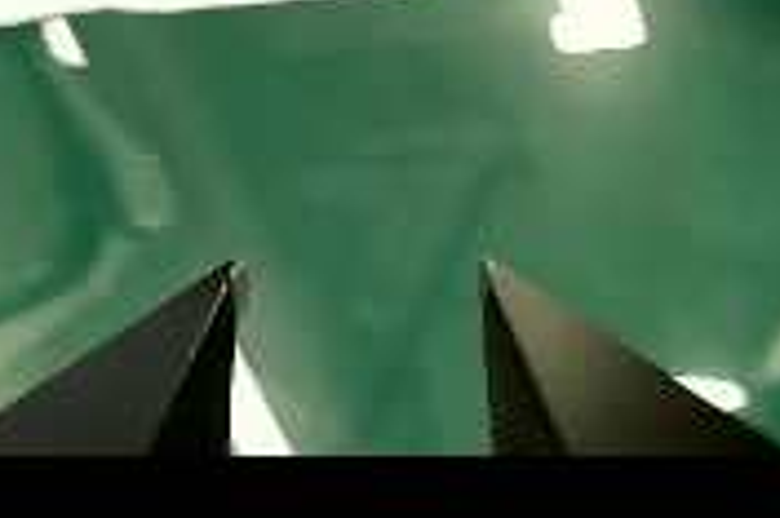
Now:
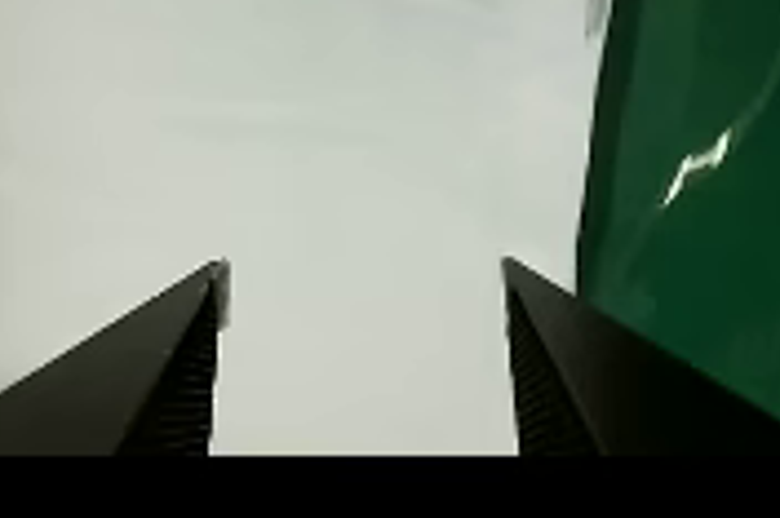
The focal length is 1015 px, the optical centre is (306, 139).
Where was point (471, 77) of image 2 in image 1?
out of view
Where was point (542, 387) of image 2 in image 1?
on the gripper
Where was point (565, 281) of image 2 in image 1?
out of view
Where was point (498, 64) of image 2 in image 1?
out of view
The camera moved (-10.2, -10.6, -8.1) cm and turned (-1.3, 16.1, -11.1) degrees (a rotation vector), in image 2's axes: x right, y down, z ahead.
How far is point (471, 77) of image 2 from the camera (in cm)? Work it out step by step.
Same point in image 1: out of view, so can't triangulate
Estimated depth ≈ 26.6 cm
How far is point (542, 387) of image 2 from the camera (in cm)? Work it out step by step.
Same point in image 1: it moves with the camera, so can't triangulate
Estimated depth ≈ 13.9 cm
